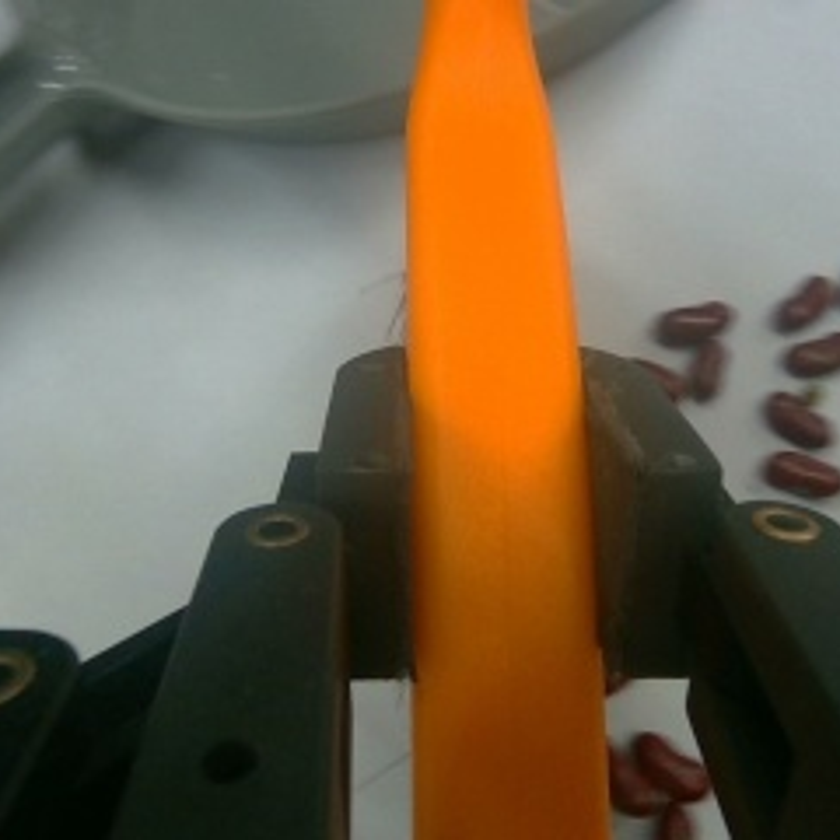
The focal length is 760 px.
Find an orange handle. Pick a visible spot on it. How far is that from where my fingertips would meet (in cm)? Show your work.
Where the fingertips would meet: pixel (489, 464), depth ≈ 11.2 cm
Orange handle: pixel (509, 708), depth ≈ 8.2 cm
Ahead = object depth - fingertip depth = 8.2 - 11.2 = -3.0 cm
Right of the fingertips ≈ 0.0 cm
Down from the fingertips ≈ 2.5 cm
Total distance = √(ahead² + right² + down²) = √((-3.0)² + 0.0² + 2.5²) = 3.9 cm
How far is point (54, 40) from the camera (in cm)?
19.1
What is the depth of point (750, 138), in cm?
18.5
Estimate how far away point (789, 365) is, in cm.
16.2
